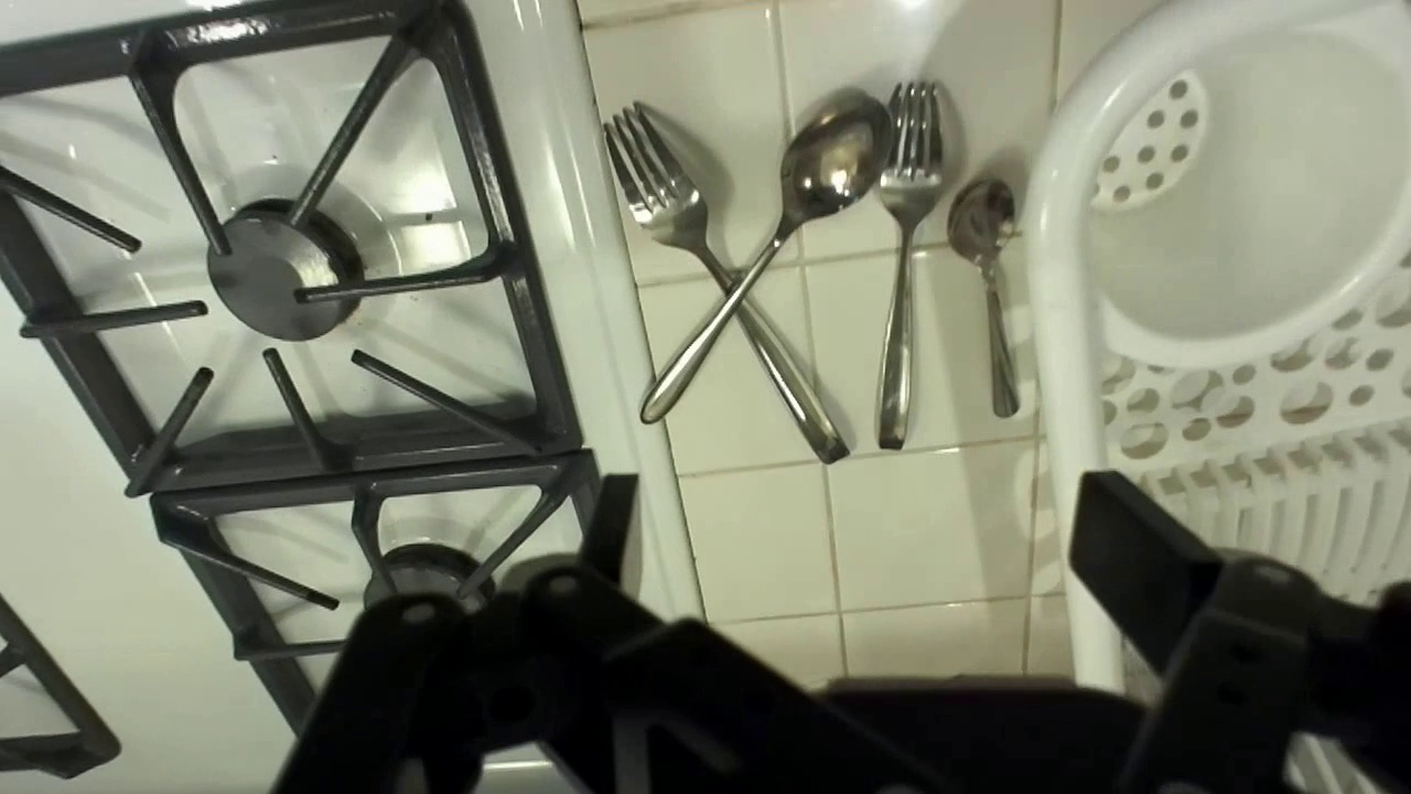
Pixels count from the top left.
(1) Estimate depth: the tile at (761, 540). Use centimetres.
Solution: 47.1 cm
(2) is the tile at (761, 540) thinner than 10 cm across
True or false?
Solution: true
